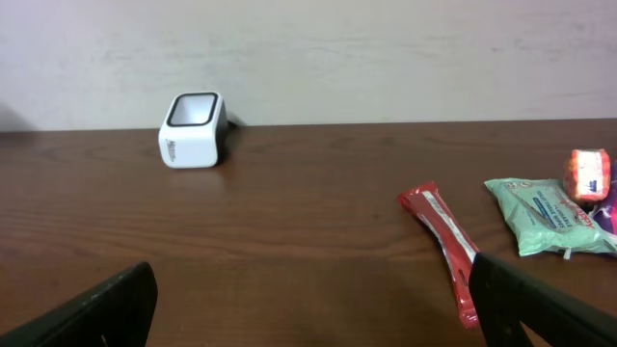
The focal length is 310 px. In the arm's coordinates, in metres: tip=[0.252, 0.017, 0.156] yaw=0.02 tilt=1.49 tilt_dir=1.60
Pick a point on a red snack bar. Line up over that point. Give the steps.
Red snack bar: pixel (443, 245)
Where the gripper would land: below the picture
Error right in the picture ≈ 0.125 m
Error up in the picture ≈ 0.165 m
Picture right, in the arm's axes = (cos(yaw), sin(yaw)) = (cos(0.02), sin(0.02)) = (1.000, 0.020)
Picture up, in the arm's axes = (-sin(yaw), cos(yaw)) = (-0.020, 1.000)
Move = error right × picture right + error up × picture up = 0.125 × (1.000, 0.020) + 0.165 × (-0.020, 1.000) = (0.122, 0.168) m
Target = tip + move = (0.252, 0.017) + (0.122, 0.168) = (0.374, 0.185) m
Length of the move = √(0.122² + 0.168²) = 0.208 m
Lined up already (within 0.02 m)? 0.208 ≥ 0.02, so no
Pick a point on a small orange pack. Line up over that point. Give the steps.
Small orange pack: pixel (588, 173)
Where the gripper would land: below the picture
Error right in the picture ≈ 0.292 m
Error up in the picture ≈ 0.221 m
Picture right, in the arm's axes = (cos(yaw), sin(yaw)) = (cos(0.02), sin(0.02)) = (1.000, 0.020)
Picture up, in the arm's axes = (-sin(yaw), cos(yaw)) = (-0.020, 1.000)
Move = error right × picture right + error up × picture up = 0.292 × (1.000, 0.020) + 0.221 × (-0.020, 1.000) = (0.288, 0.227) m
Target = tip + move = (0.252, 0.017) + (0.288, 0.227) = (0.540, 0.244) m
Length of the move = √(0.288² + 0.227²) = 0.367 m
Lined up already (within 0.02 m)? 0.367 ≥ 0.02, so no
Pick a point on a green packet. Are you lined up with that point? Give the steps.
Green packet: pixel (540, 214)
Where the gripper would land: below the picture
Error right in the picture ≈ 0.245 m
Error up in the picture ≈ 0.206 m
Picture right, in the arm's axes = (cos(yaw), sin(yaw)) = (cos(0.02), sin(0.02)) = (1.000, 0.020)
Picture up, in the arm's axes = (-sin(yaw), cos(yaw)) = (-0.020, 1.000)
Move = error right × picture right + error up × picture up = 0.245 × (1.000, 0.020) + 0.206 × (-0.020, 1.000) = (0.241, 0.211) m
Target = tip + move = (0.252, 0.017) + (0.241, 0.211) = (0.493, 0.228) m
Length of the move = √(0.241² + 0.211²) = 0.320 m
Lined up (within 0.02 m)? 0.320 ≥ 0.02, so no
